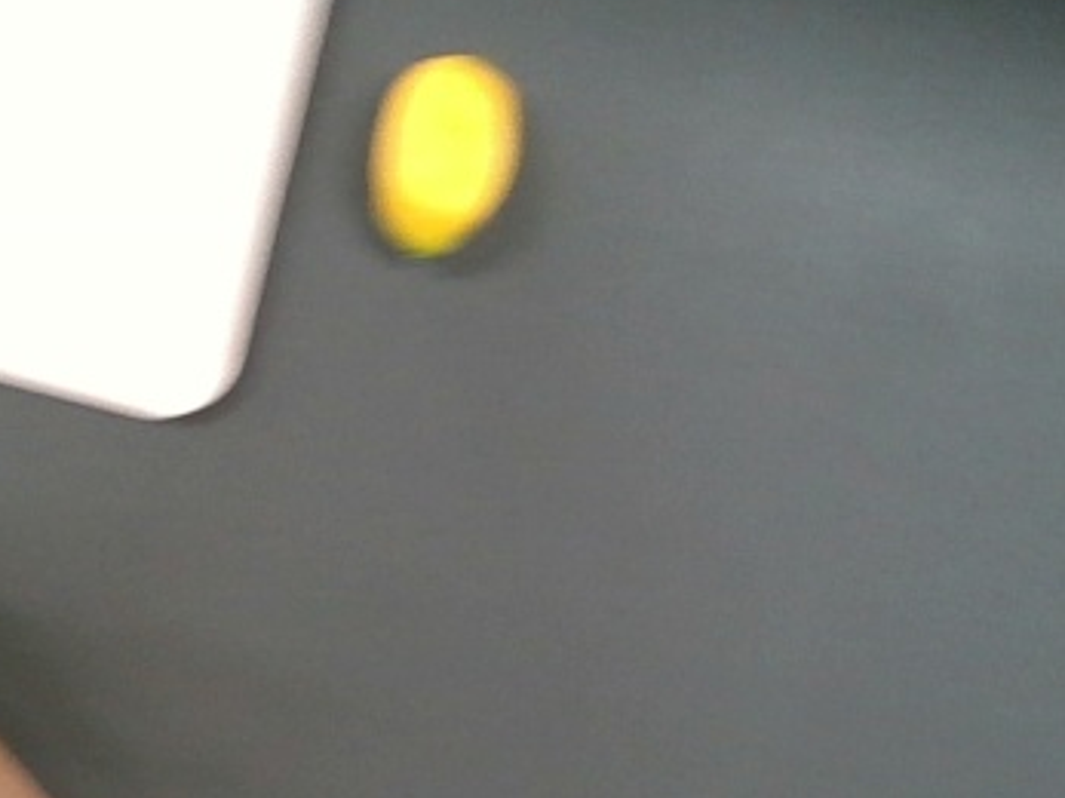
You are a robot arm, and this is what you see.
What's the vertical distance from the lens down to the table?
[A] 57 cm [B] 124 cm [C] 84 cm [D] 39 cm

A

